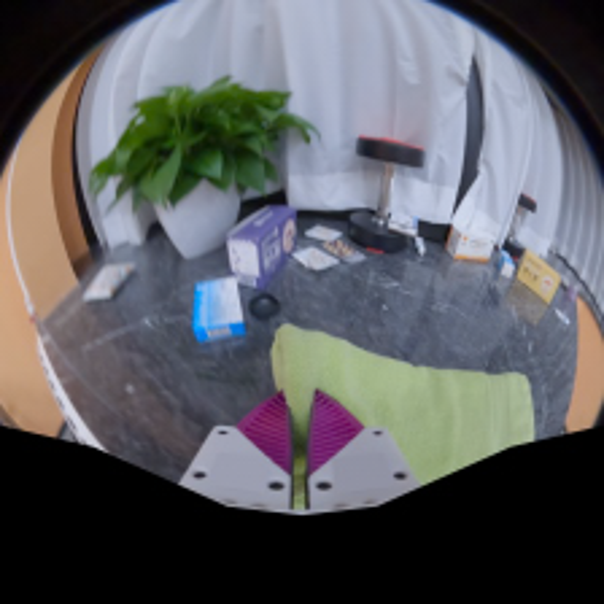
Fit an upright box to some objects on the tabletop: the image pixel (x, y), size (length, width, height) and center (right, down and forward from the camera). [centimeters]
blue box: [217, 314], [10.6, 7.6, 2.6], [-12.9, 1.2, 34.9] cm

